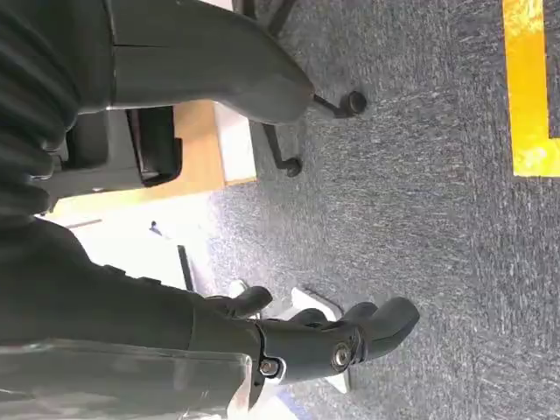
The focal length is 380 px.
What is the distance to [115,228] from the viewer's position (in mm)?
3758

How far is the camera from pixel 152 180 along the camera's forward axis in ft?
3.048

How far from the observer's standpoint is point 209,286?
245.8cm

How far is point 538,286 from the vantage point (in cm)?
67.0

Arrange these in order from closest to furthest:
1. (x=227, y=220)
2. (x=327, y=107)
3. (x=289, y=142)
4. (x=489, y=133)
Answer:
1. (x=489, y=133)
2. (x=327, y=107)
3. (x=289, y=142)
4. (x=227, y=220)

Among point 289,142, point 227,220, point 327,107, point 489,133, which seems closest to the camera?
point 489,133

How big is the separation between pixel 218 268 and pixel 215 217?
1.091 feet

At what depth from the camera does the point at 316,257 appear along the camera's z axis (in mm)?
1311

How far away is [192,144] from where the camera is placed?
145.8 centimetres

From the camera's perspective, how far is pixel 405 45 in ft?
2.662

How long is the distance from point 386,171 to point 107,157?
634 millimetres

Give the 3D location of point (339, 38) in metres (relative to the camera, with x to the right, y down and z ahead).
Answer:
(0.156, -0.450, 0.980)

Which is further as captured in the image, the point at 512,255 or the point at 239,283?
the point at 239,283

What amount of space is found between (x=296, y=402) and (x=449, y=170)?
139.0cm

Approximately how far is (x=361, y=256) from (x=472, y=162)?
17.89 inches

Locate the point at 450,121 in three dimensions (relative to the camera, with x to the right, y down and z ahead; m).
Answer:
(0.354, -0.185, 0.760)

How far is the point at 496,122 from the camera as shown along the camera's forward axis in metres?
0.676

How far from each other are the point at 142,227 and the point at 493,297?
350.7 cm

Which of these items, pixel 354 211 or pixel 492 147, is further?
pixel 354 211

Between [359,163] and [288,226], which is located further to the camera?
[288,226]

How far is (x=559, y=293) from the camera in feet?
2.101

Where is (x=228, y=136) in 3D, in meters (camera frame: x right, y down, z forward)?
(-0.198, -0.292, 1.518)

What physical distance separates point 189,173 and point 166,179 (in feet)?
1.742
